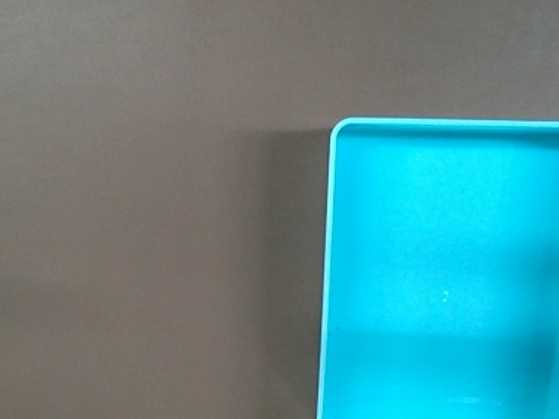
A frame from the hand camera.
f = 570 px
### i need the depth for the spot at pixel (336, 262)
52cm.

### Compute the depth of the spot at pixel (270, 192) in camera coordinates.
52cm.

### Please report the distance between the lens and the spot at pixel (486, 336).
53cm.

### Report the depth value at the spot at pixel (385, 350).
53cm.

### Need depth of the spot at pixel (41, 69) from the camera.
50cm.

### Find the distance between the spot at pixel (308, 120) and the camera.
51cm.

